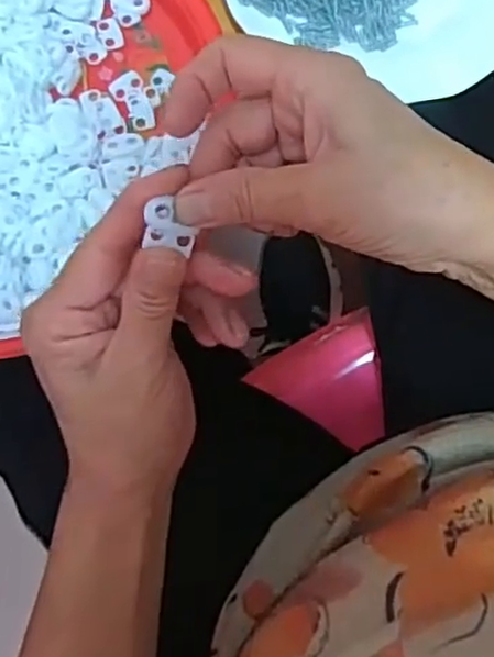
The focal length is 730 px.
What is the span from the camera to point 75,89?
393mm

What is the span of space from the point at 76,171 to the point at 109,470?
164 mm

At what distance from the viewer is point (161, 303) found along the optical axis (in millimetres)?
280

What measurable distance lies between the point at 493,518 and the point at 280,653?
0.12 meters

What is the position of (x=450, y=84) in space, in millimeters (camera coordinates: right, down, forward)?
(112, -135, 378)

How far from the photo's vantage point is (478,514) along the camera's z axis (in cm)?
35.7

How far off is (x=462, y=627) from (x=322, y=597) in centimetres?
8.7

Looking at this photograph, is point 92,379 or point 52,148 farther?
point 52,148

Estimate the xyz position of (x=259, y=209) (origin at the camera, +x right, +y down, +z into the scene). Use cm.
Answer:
(0.4, -4.3, 25.7)

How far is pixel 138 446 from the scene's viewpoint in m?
0.30

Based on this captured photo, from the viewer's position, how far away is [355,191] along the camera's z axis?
239 millimetres

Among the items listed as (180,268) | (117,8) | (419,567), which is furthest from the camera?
(117,8)

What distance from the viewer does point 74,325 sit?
11.39 inches

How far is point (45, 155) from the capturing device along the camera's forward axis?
1.260 ft

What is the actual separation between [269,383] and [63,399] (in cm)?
31.0

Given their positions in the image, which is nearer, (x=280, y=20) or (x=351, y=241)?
(x=351, y=241)

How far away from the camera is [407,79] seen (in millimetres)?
381

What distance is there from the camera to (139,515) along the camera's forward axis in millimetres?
324

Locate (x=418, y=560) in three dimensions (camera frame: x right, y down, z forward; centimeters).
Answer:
(8.0, 10.3, 35.3)

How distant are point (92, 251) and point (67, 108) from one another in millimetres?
141

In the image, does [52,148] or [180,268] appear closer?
[180,268]

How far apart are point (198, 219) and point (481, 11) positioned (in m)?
0.23

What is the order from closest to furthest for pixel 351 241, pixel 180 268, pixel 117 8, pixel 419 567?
1. pixel 351 241
2. pixel 180 268
3. pixel 419 567
4. pixel 117 8
